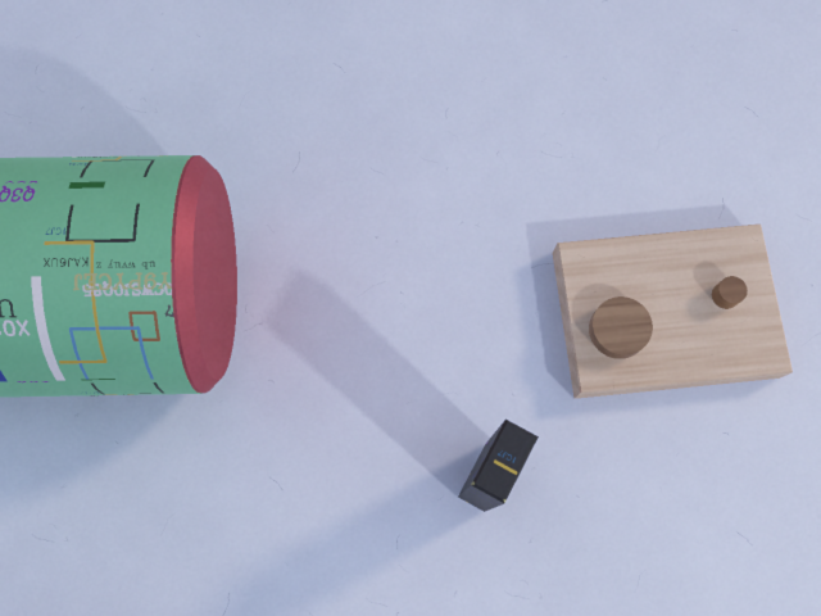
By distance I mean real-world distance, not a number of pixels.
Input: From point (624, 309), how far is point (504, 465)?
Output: 0.09 m.
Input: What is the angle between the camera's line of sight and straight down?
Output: 15°.
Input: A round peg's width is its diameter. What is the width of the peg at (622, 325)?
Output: 0.02 m.
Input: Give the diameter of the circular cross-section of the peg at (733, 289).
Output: 0.01 m.
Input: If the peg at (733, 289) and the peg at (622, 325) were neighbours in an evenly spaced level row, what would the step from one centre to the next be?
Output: 0.04 m.
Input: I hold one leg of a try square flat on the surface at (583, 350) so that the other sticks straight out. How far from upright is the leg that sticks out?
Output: 0°.
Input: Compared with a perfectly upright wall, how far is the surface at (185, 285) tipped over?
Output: 41°.
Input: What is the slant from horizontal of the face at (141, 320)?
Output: 36°.
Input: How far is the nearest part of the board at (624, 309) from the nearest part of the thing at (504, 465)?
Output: 0.03 m.
